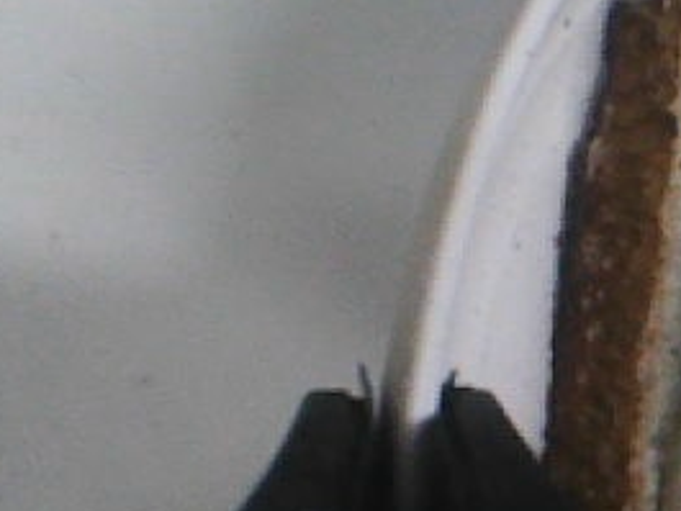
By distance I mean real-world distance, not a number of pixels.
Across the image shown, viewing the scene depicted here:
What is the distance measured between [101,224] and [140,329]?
19 mm

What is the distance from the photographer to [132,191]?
8.70 inches

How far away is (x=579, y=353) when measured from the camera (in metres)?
0.156

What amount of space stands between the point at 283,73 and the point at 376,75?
2.7 centimetres

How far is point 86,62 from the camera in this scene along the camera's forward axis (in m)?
0.219

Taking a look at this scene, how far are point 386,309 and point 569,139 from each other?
0.101m

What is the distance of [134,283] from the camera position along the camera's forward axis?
0.218 m

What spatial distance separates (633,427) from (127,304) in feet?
0.323

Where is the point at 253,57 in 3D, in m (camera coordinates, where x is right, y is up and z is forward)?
(-0.017, 0.039, 0.246)

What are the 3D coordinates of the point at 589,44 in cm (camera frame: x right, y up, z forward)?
(3.3, 2.8, 16.6)

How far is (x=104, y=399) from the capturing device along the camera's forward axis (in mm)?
210

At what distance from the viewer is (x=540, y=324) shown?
15.9 cm

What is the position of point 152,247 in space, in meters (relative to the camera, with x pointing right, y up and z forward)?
(-0.033, 0.001, 0.222)

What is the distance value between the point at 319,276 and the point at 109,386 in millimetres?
53

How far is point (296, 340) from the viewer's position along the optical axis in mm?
241

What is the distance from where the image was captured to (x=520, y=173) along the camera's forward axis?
0.514ft

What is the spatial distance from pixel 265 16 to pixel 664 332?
0.413 feet

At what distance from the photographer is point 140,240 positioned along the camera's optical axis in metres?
0.221
